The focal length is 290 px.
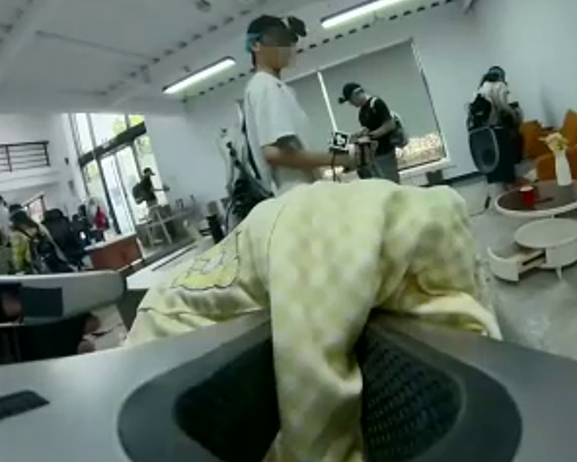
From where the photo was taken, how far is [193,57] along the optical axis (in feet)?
10.270

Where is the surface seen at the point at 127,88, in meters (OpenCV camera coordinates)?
(-2.325, -1.890, 3.621)

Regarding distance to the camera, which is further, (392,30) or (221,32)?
(392,30)

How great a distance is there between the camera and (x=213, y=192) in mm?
5185

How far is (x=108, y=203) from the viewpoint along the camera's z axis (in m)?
5.608

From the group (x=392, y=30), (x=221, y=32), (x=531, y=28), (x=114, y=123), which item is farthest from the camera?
(x=114, y=123)

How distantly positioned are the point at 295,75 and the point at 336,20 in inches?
73.34

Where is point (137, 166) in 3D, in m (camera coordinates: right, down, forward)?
(-2.826, -1.101, 5.161)

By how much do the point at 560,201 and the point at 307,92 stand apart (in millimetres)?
4107

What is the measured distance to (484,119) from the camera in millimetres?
2289

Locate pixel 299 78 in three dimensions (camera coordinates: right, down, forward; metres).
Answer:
(0.134, -2.502, 4.437)

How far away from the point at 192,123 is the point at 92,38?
2.593 m

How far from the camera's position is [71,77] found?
294.8 centimetres

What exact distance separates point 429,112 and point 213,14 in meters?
3.352

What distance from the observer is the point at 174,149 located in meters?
5.160

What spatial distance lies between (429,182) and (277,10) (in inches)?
124.80

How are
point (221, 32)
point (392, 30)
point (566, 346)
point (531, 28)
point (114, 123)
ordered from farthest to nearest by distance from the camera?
point (114, 123), point (392, 30), point (221, 32), point (531, 28), point (566, 346)

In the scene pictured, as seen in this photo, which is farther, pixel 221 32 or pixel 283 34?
pixel 221 32

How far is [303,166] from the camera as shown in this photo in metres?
1.044

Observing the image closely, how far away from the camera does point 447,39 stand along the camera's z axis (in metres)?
3.378

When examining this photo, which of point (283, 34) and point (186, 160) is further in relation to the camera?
point (186, 160)

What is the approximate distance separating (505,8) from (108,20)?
14.093 ft

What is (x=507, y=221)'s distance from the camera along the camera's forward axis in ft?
7.185
